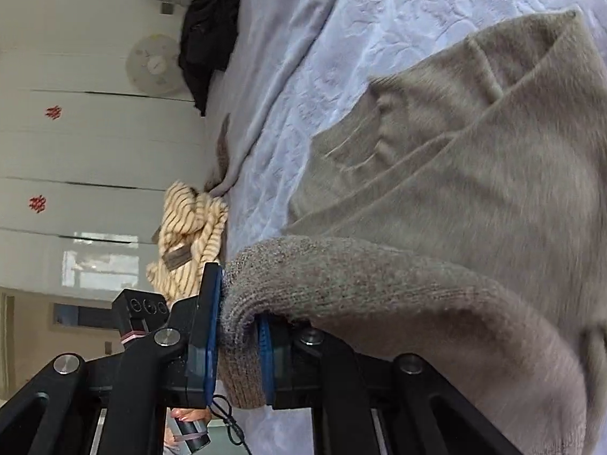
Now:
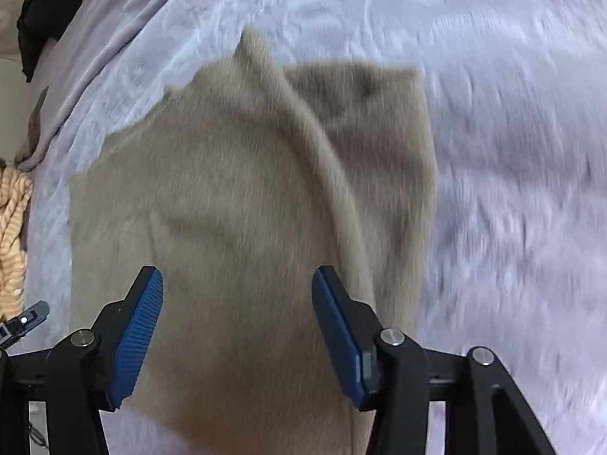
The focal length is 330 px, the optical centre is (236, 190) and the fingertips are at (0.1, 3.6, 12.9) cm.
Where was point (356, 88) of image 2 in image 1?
[537, 38]
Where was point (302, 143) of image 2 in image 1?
[505, 102]
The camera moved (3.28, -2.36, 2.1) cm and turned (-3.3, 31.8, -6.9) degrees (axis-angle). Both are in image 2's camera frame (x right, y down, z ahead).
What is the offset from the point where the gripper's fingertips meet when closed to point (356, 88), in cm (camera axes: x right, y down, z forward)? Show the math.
Match in image 1: (537, 38)
Lens distortion: too large to triangulate
Estimated depth ≈ 16.2 cm
Right of the camera ≈ 6.4 cm
Down from the camera ≈ -5.5 cm
Offset = (right, down, depth) − fingertips = (6.4, -5.5, 16.2) − (0.1, 3.6, 12.9) = (6.3, -9.1, 3.3) cm
Between the fingers? no
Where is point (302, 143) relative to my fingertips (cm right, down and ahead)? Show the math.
Match in image 1: (505, 102)
Lens distortion: too large to triangulate
Estimated depth ≈ 16.6 cm
Right of the camera = (x − centre x) × depth ÷ focal length = (302 − 236) × 16.6 ÷ 330 = 3.3 cm
Down from the camera = (y − centre y) × depth ÷ focal length = (143 − 190) × 16.6 ÷ 330 = -2.4 cm
Offset = (right, down, depth) − fingertips = (3.3, -2.4, 16.6) − (0.1, 3.6, 12.9) = (3.2, -6.0, 3.7) cm
Between the fingers? no
